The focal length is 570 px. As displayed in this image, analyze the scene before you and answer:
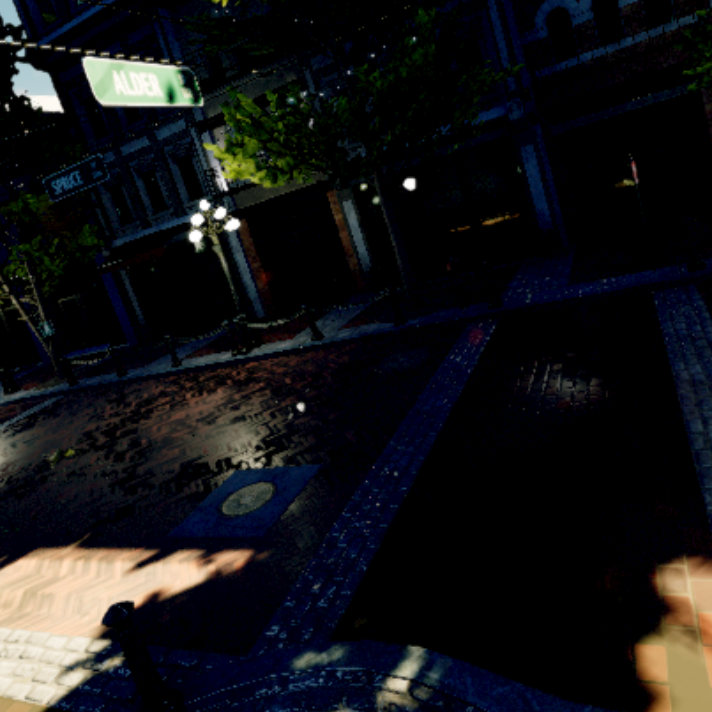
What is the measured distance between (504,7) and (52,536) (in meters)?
13.5

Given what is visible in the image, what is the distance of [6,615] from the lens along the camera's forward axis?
5977 millimetres

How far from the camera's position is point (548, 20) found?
1233cm

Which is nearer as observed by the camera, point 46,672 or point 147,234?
point 46,672

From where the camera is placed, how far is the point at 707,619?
3.47 m

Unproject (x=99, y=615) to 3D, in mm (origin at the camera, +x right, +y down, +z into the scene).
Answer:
(-2355, 2348, 5466)

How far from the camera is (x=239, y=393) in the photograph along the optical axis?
11000 millimetres

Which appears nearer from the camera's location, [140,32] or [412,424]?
[412,424]

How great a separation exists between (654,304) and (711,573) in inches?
227

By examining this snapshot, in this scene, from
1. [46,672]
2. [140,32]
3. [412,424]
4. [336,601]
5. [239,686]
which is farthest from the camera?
[140,32]

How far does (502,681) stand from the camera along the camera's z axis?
3.38m

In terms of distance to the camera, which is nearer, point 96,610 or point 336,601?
point 336,601

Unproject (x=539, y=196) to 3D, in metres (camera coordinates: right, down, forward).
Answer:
(4.47, -3.92, 13.40)

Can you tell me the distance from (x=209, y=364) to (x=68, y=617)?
27.4 feet

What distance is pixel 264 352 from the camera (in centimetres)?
1295

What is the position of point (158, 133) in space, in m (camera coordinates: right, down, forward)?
(-6.27, -7.12, 17.31)

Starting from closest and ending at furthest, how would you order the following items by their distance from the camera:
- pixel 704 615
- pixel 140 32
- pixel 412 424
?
pixel 704 615, pixel 412 424, pixel 140 32

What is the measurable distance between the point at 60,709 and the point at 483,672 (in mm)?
3177

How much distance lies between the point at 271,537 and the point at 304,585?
0.98m

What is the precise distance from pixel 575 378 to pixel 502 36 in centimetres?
930

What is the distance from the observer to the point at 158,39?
16000 mm

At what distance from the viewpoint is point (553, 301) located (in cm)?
986

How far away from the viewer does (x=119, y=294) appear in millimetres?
20010
